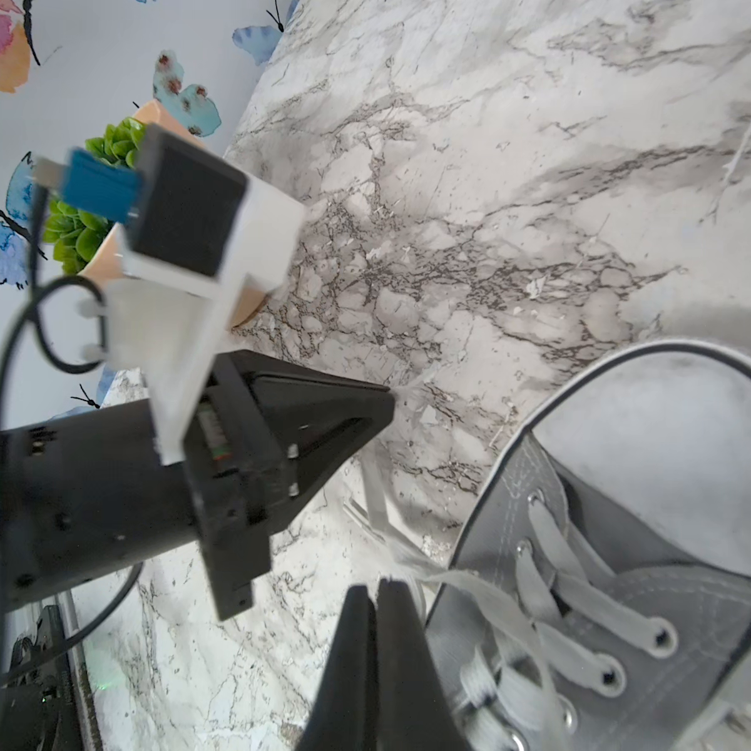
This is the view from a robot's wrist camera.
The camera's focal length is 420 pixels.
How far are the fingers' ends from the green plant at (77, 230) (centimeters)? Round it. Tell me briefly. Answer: The distance from the fingertips to the green plant at (77, 230) is 32cm.
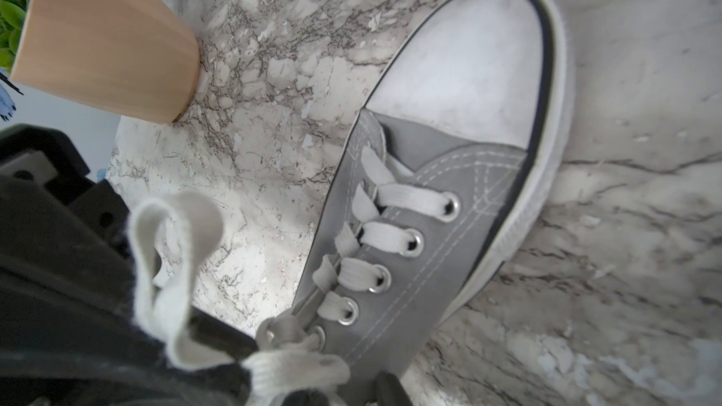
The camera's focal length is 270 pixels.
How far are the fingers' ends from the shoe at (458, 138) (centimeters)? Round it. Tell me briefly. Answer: The distance from the fingertips to the shoe at (458, 138) is 9cm.
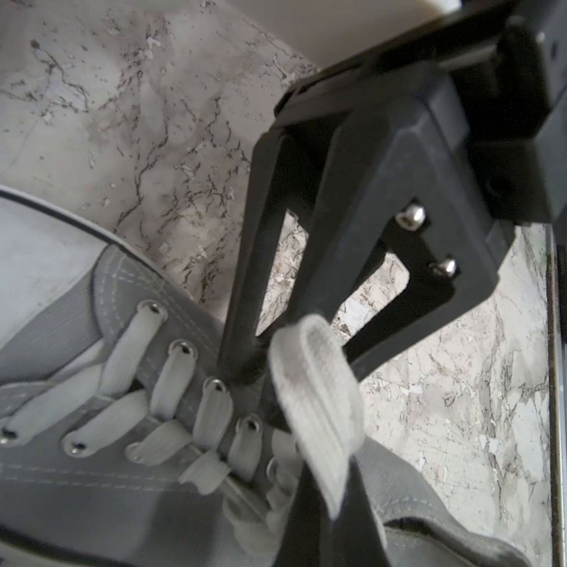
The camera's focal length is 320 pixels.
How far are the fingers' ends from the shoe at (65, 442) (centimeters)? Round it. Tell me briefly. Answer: The distance from the fingertips to the shoe at (65, 442) is 8cm.
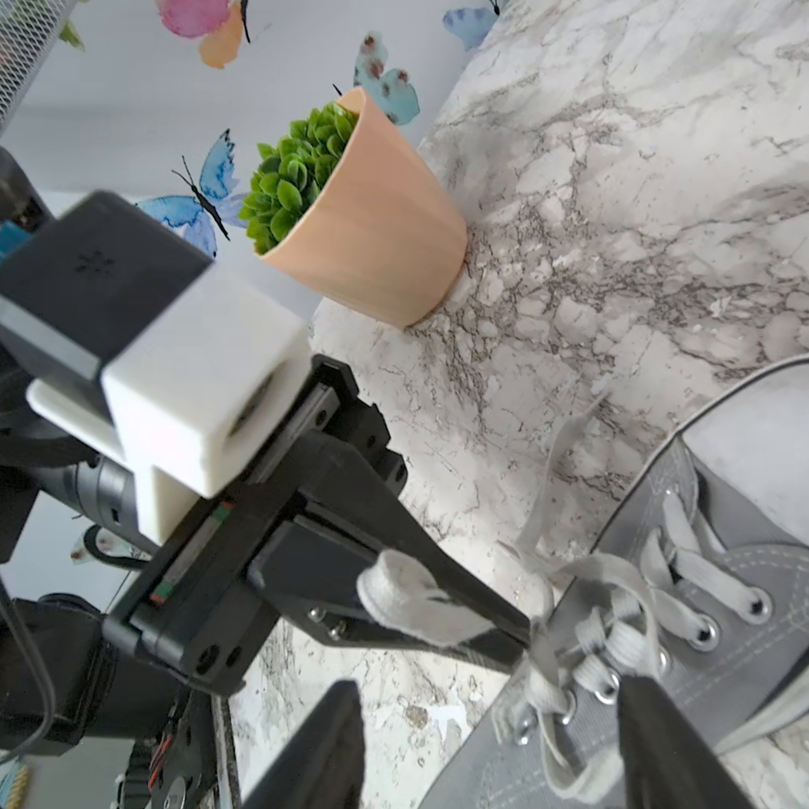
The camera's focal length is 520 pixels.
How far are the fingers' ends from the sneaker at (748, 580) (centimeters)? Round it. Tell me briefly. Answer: The distance from the fingertips to the sneaker at (748, 580) is 10cm.
